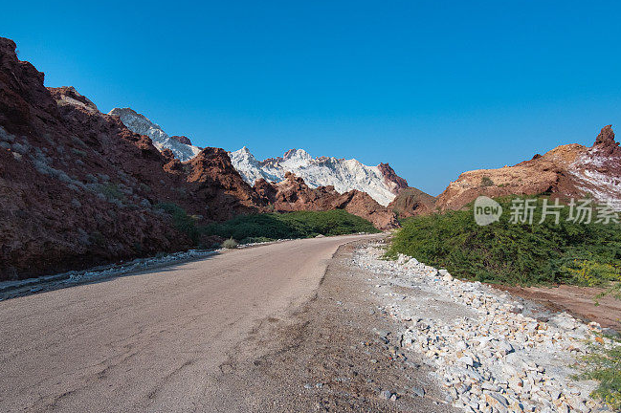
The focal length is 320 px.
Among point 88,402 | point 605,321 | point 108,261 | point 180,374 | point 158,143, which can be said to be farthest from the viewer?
point 158,143

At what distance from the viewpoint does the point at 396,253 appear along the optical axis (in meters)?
13.0

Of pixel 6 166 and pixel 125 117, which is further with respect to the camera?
pixel 125 117

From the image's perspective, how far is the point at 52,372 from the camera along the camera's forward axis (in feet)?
9.69

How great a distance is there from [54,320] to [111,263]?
21.6 ft

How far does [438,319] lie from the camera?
5.23m

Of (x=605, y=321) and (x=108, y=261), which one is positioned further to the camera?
(x=108, y=261)

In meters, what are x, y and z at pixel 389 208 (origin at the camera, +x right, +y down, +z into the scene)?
(14.21, 0.52, 58.20)

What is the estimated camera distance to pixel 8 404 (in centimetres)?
241

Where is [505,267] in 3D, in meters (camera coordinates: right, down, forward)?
(5.33, 1.68, 8.90)

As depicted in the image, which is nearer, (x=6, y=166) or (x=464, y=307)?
(x=464, y=307)

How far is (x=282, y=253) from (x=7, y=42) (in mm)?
17780

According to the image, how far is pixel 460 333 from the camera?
4.60 meters

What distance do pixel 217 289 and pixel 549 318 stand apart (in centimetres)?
611

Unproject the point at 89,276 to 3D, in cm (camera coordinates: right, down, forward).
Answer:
(-558, 178, 795)

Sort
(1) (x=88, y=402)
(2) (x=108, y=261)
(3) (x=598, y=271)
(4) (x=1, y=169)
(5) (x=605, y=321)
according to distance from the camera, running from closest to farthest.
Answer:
(1) (x=88, y=402) → (3) (x=598, y=271) → (5) (x=605, y=321) → (4) (x=1, y=169) → (2) (x=108, y=261)

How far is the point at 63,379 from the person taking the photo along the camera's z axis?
2841 mm

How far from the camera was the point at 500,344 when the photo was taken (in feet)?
13.4

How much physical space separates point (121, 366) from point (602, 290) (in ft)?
33.4

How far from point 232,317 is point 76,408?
8.45ft

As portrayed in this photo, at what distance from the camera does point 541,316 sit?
5.55m

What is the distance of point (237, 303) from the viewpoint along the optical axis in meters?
5.77

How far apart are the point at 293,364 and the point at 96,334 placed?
2.56m
